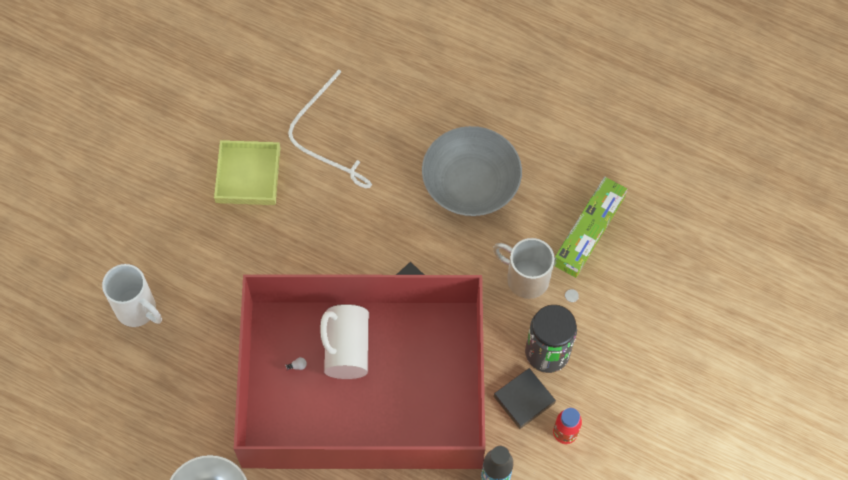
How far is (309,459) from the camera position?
233.3 cm

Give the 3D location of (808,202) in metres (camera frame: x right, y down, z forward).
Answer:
(0.695, -0.068, 2.593)

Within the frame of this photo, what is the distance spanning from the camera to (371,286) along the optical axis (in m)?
2.435

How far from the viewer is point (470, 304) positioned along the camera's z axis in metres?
2.504

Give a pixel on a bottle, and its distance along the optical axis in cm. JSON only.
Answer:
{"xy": [497, 464], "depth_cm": 224.1}

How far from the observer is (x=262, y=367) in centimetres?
245.5

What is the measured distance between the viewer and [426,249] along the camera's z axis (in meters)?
2.549

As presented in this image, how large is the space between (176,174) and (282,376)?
438 mm

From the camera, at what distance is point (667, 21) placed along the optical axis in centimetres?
274.6

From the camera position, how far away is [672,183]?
2606mm

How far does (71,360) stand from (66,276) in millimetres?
158

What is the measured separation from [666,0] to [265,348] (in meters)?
1.028

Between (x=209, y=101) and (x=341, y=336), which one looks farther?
(x=209, y=101)

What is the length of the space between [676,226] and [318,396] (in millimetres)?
709

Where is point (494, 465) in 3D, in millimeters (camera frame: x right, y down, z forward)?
(111, 355, 2256)

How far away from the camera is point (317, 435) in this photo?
2407mm
